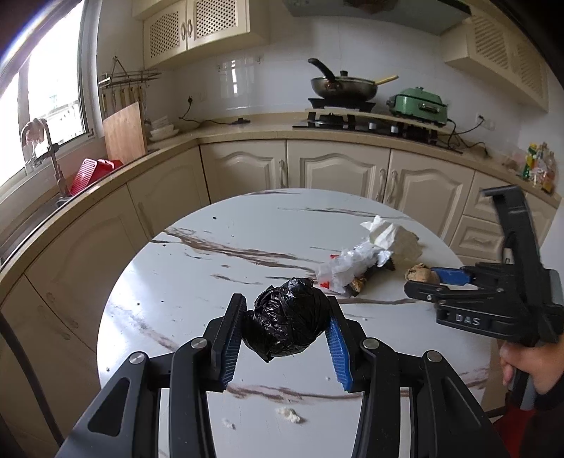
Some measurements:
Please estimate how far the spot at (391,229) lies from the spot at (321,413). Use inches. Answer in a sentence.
The distance from the spot at (391,229) to the spot at (321,413) is 10in.
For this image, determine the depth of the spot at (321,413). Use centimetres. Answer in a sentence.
Measured from the camera, the spot at (321,413) is 17cm away.
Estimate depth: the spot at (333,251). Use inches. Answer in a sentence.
From the viewpoint of this photo, the spot at (333,251) is 14in away.
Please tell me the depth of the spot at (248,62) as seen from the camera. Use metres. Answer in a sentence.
Along the camera's viewing axis, the spot at (248,62) is 1.06m out.
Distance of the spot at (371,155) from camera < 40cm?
No.
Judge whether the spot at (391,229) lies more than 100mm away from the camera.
Yes.
